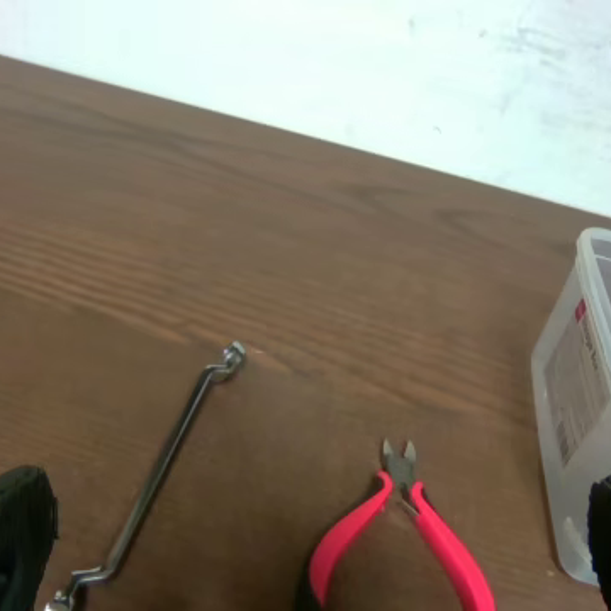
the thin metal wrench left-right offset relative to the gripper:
59mm left
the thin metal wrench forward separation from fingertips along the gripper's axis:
195mm
